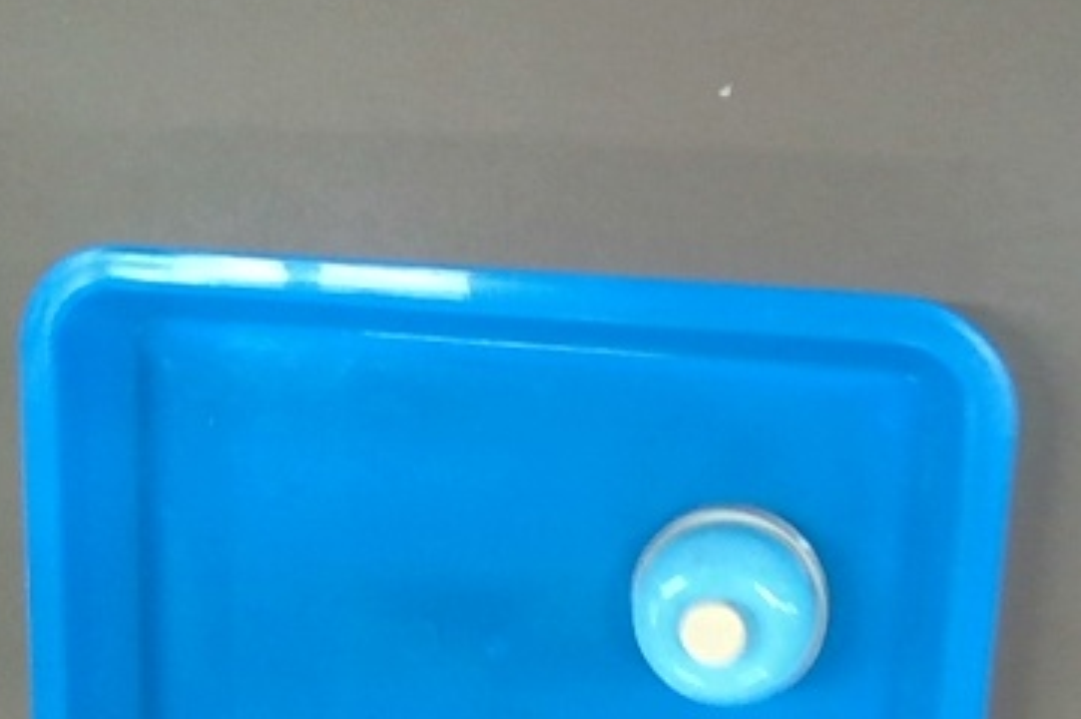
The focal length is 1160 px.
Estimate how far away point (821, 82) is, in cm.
36.3
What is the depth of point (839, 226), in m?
0.369
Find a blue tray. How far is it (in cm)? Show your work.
Pixel: (351, 507)
Endpoints: (30, 599), (982, 709)
Span in the image = sqrt((982 - 30)^2 + (709 - 599)^2) = 958 px
Real span: about 32.8 cm
Depth = focal length * real span / span in the image = 1160 * 32.8 / 958 = 39.7 cm
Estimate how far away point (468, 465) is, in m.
0.402
